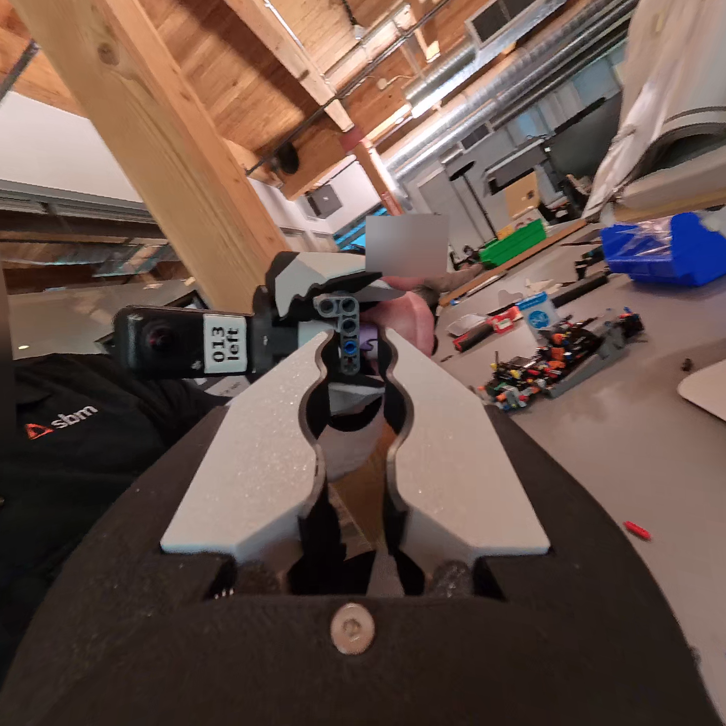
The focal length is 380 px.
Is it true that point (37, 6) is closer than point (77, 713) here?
No

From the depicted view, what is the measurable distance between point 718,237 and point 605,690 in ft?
2.058

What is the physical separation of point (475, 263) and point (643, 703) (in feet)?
7.088

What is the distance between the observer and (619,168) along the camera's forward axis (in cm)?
33.1

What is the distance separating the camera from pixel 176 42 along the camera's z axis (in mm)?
2918

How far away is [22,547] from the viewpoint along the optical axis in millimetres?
230

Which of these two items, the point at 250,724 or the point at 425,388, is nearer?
the point at 250,724

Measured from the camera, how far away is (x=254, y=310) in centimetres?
25.6

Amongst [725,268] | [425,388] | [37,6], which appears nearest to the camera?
[425,388]

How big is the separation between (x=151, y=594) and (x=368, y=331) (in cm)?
19.0

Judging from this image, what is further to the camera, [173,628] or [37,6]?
[37,6]

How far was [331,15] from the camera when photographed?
357.2cm

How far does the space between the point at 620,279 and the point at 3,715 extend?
88.0 centimetres

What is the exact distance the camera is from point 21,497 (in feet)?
0.812

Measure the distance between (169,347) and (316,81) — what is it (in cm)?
443.8

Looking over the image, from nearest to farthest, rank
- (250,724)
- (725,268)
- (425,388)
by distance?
(250,724), (425,388), (725,268)

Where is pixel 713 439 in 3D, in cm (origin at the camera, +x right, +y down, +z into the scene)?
(24.8, 5.4, 27.2)

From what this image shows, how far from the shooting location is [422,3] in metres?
3.567

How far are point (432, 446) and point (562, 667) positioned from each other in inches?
1.66

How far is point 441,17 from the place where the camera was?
4478 millimetres

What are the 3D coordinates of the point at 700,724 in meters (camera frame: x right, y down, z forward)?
(0.040, 0.043, 0.045)

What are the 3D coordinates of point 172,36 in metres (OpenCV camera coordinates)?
(-1.438, -2.451, 2.855)

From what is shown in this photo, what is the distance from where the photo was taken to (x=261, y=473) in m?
0.075
